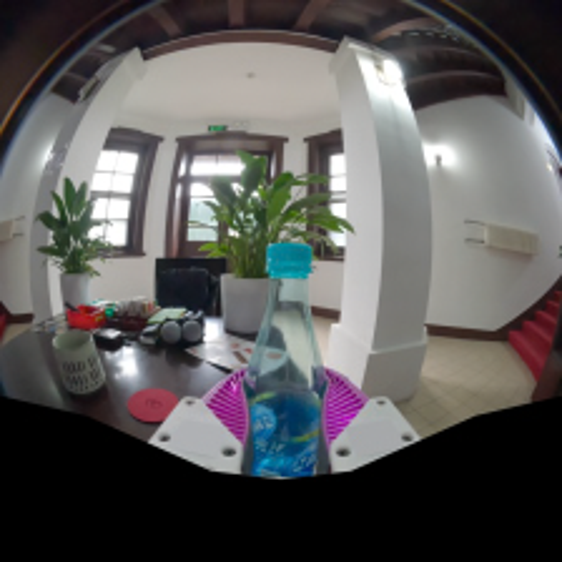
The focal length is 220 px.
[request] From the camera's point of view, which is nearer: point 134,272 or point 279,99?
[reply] point 279,99
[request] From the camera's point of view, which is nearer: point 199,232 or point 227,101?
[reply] point 227,101
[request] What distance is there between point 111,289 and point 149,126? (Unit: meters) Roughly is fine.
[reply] roughly 2.7 m
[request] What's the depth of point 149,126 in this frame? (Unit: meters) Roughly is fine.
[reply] roughly 2.4 m
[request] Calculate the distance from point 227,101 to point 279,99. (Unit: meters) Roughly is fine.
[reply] roughly 0.8 m
